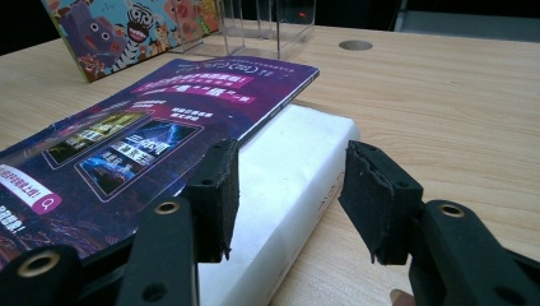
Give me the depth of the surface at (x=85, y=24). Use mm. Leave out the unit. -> 343
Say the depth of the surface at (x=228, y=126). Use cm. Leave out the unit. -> 17.7
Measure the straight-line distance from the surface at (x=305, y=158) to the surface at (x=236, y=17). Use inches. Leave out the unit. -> 11.8
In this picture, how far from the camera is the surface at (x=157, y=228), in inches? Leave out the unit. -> 2.4
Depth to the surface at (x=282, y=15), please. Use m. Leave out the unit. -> 0.342
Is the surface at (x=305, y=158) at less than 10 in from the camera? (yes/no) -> Yes
